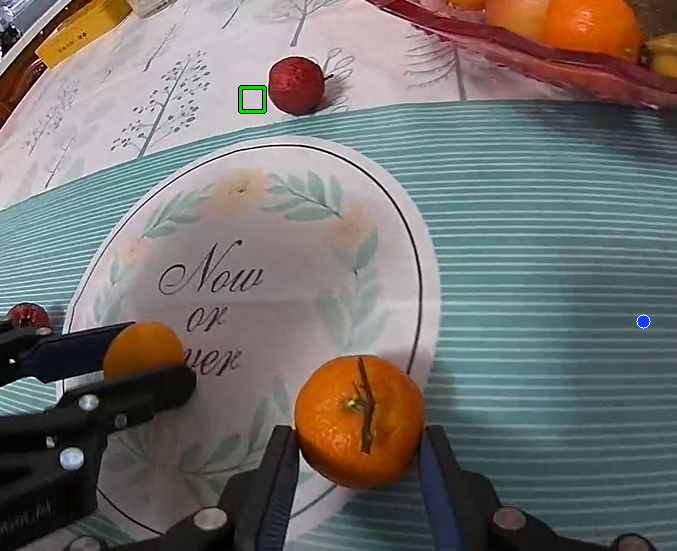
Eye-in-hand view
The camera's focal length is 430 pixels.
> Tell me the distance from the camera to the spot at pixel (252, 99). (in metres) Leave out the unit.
0.253
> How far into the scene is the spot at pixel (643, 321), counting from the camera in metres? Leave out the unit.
0.124
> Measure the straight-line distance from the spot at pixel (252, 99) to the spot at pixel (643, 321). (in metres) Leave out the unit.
0.244
